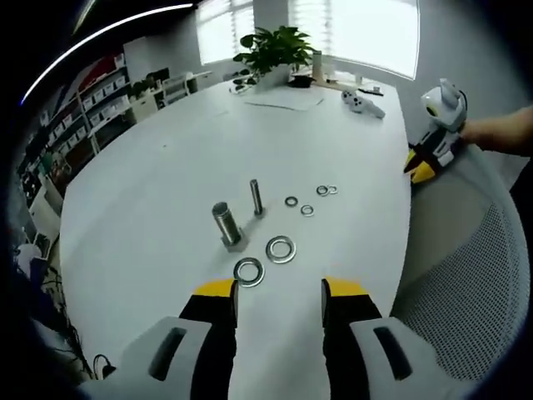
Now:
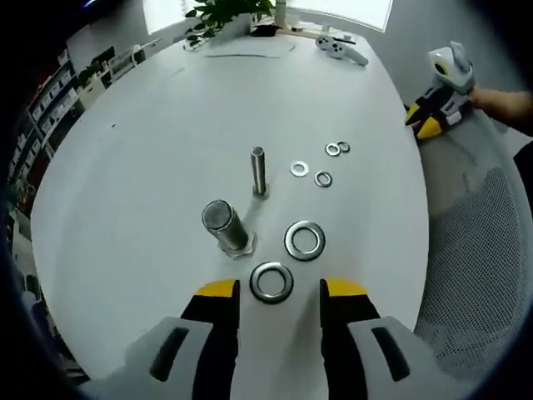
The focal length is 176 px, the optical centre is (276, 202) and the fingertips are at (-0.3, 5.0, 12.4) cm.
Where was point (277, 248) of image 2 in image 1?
[260, 250]
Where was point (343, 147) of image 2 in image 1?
[332, 190]
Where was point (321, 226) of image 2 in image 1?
[296, 242]
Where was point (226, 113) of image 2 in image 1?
[251, 155]
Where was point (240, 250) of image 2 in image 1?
[234, 246]
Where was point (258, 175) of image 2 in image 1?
[256, 199]
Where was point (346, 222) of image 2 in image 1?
[318, 243]
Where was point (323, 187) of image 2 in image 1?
[307, 216]
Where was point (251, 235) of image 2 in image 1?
[245, 239]
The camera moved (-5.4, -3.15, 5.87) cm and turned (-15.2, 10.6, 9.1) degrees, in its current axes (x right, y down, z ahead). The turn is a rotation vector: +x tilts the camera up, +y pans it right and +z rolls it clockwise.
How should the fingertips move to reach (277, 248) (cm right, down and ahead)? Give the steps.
In image 1: (260, 250)
Lens distortion: small
Corrected for the turn = (260, 250) rotated by (15.2, -10.6, -9.1) degrees = (232, 207)
Disparity in x = 232 − 277 = -45 px
Pixels from centre = 232 − 276 = -44 px
Depth = (focal length × move right − pixels from centre × move ahead) / disparity = (176 × (-5.4) − (-44) × 5.87) / (-45) = (-950.4 − (-258.28)) / (-45) = -692.12 / (-45) = 15.4 cm
Right of the camera = (x − centre x) × depth / focal length = (277 − 276) × 15.4 / 176 = 0.1 cm
Down from the camera = (y − centre y) × depth / focal length = (248 − 202) × 15.4 / 176 = 4.0 cm
From the fingertips = (right, down, depth) − fingertips = (0.1, 4.0, 15.4) − (-0.3, 5.0, 12.4) = (0.4, -1.0, 3.0) cm
Between the fingers? no
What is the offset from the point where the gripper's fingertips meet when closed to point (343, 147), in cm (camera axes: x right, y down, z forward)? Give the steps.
In image 1: (332, 190)
Lens distortion: too large to triangulate
Depth by eye ≈ 20.2 cm
Right of the camera ≈ 8.4 cm
Down from the camera ≈ -6.9 cm
From the fingertips = (right, down, depth) − fingertips = (8.4, -6.9, 20.2) − (-0.3, 5.0, 12.4) = (8.7, -11.9, 7.8) cm
Between the fingers? no
